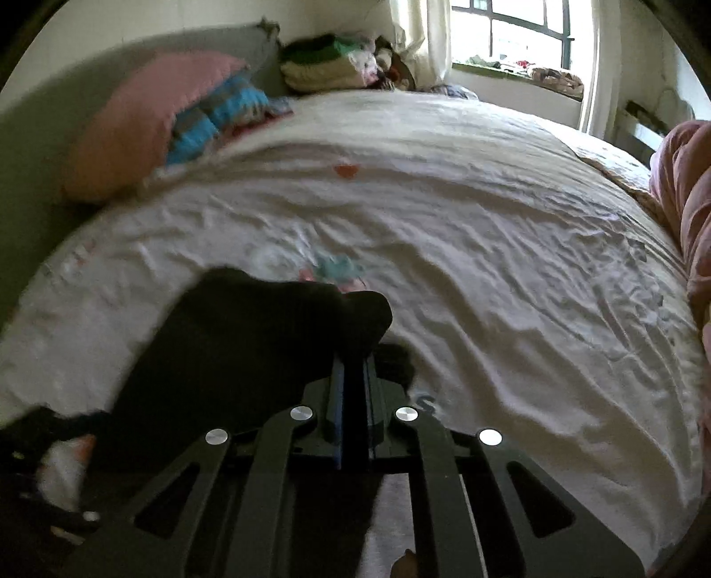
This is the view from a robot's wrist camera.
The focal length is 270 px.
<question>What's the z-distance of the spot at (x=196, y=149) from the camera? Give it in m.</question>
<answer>0.522</answer>
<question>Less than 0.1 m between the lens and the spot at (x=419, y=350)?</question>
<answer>no</answer>
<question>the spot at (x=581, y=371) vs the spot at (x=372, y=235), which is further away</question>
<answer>spot at (x=372, y=235)</answer>
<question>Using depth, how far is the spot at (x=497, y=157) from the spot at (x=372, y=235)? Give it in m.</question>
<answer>0.396</answer>
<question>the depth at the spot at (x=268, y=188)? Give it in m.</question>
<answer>0.399</answer>
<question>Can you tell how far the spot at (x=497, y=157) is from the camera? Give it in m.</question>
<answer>0.465</answer>
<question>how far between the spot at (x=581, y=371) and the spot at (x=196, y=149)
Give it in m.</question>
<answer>0.796</answer>
